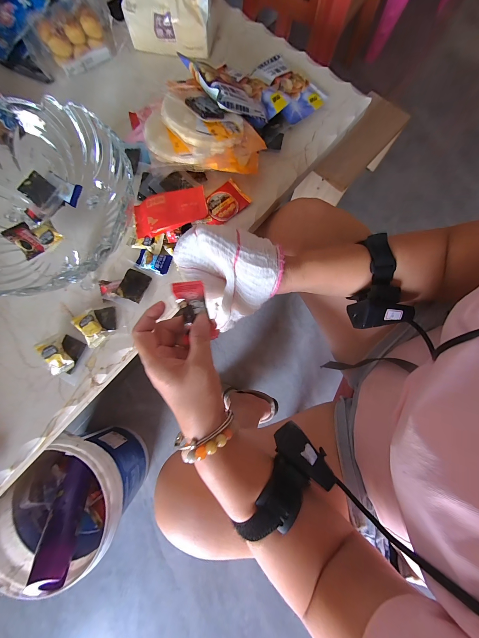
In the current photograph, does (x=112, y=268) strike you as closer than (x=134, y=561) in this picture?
Yes

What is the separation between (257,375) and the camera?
0.780 metres

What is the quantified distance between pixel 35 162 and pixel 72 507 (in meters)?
0.639

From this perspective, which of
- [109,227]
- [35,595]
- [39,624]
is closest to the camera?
[109,227]

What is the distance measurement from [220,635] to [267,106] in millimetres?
1176

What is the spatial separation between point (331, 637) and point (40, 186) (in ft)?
1.770

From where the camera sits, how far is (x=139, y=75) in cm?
42.3

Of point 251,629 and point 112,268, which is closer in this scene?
point 112,268

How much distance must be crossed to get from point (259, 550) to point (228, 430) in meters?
0.108

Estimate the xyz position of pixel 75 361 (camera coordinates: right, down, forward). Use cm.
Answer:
(-21.0, 5.4, 31.0)

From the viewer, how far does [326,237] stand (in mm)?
308

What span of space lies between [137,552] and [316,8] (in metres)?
1.575

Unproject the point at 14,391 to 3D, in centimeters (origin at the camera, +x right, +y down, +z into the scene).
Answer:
(-28.9, 9.3, 31.0)

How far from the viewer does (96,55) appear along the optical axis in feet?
1.280

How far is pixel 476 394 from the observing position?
162 millimetres

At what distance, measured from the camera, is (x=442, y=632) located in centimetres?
12.4

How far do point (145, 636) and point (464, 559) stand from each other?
0.931 m

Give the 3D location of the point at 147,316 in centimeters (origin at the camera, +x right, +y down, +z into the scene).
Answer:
(-9.2, -0.3, 24.1)

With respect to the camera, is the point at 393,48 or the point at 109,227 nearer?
the point at 109,227

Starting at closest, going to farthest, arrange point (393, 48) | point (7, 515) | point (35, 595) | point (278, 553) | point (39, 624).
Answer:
point (278, 553) → point (35, 595) → point (7, 515) → point (39, 624) → point (393, 48)

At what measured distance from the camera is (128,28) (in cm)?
38.3

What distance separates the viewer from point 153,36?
383 mm

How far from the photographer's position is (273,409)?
654mm
